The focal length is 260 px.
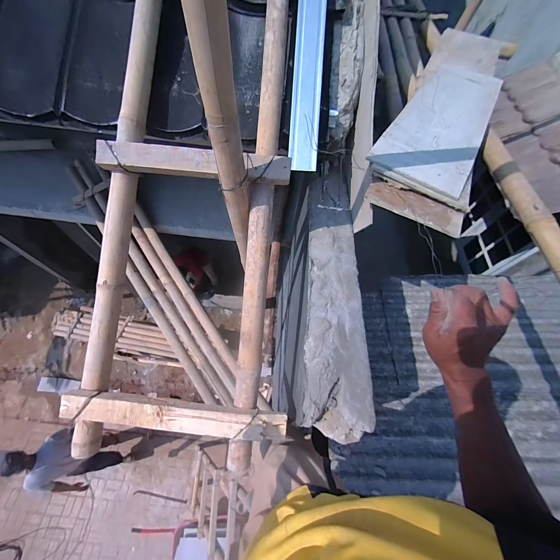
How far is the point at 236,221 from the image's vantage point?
0.658 metres

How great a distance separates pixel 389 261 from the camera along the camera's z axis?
138.8 centimetres

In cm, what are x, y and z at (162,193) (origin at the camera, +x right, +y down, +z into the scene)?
(-67.9, -49.7, 148.2)

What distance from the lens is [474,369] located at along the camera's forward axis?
32.8 centimetres

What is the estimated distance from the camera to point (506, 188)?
778 mm

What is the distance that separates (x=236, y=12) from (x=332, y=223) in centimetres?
62.2

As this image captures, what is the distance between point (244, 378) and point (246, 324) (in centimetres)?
12.8

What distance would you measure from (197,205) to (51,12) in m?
0.882

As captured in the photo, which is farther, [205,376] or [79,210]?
[79,210]

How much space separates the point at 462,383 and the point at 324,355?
327 millimetres

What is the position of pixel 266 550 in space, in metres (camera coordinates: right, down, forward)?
(-0.018, 0.356, 0.337)

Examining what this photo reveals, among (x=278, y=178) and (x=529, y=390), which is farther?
(x=529, y=390)

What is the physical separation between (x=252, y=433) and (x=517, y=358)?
1.223 meters

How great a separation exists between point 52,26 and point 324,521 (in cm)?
118.7

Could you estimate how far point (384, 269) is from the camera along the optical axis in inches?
54.41

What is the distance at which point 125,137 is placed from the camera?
62.8cm

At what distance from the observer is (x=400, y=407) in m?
1.101

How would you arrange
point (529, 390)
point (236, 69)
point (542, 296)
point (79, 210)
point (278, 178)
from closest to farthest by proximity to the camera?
point (278, 178) < point (236, 69) < point (529, 390) < point (542, 296) < point (79, 210)

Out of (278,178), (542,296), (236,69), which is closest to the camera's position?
(278,178)

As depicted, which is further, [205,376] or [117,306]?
[205,376]

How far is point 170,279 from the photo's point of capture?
1398 mm

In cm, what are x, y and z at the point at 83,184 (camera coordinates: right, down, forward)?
(-113.6, -55.3, 148.6)

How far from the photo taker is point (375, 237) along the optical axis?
1.383 metres
